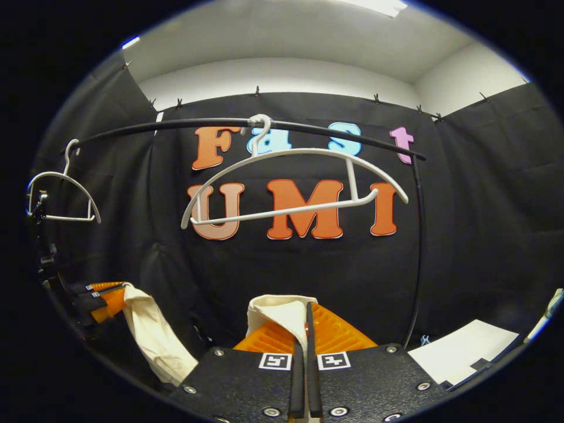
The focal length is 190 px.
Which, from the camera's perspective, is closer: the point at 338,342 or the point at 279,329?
the point at 338,342

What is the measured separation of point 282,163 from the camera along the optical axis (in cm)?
94.7

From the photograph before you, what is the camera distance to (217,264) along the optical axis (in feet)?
2.889

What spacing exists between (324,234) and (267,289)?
0.423 m

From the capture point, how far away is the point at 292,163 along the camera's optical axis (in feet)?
3.100

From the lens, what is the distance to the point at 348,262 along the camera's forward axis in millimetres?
847

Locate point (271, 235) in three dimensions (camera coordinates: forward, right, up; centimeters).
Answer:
(88.5, -5.3, -12.8)

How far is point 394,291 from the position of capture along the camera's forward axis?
31.87 inches

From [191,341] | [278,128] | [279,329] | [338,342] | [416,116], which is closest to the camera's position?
[338,342]

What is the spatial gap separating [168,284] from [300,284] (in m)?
0.709

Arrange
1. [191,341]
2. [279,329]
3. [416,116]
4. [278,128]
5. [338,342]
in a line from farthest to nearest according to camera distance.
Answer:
[416,116]
[191,341]
[278,128]
[279,329]
[338,342]

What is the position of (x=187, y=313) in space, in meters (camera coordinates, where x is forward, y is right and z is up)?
(0.830, -0.565, -0.649)

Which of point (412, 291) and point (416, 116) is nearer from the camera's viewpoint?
point (412, 291)

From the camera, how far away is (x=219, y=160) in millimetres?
954

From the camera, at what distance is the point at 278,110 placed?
987mm

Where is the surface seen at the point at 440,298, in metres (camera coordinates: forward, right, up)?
(0.803, 1.062, -0.681)

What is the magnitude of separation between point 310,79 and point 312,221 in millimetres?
1742

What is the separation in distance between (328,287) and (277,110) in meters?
1.161

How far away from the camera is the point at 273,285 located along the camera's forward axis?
857mm

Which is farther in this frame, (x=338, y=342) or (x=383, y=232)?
(x=383, y=232)

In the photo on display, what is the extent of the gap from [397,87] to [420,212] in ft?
7.918

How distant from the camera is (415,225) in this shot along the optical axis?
869 millimetres

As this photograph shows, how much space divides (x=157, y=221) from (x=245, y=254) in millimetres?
525
